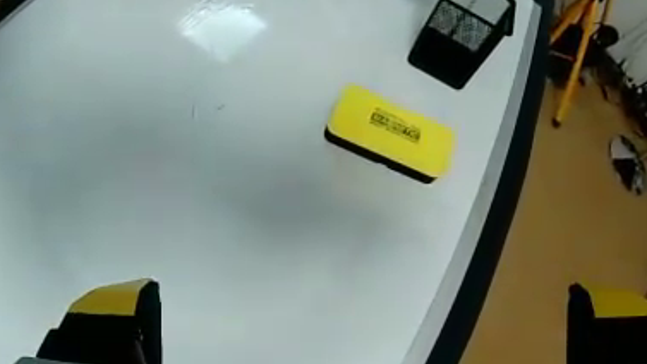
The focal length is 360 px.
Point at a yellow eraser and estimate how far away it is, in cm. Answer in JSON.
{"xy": [380, 131], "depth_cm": 30.5}
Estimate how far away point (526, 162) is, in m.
0.37
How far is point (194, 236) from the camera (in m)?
0.24
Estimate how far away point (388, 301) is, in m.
0.26
